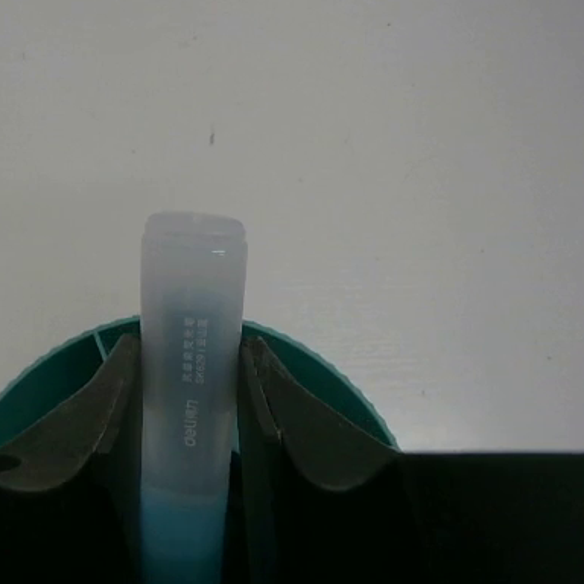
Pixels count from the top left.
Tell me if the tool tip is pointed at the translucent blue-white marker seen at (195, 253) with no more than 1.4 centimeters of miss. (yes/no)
no
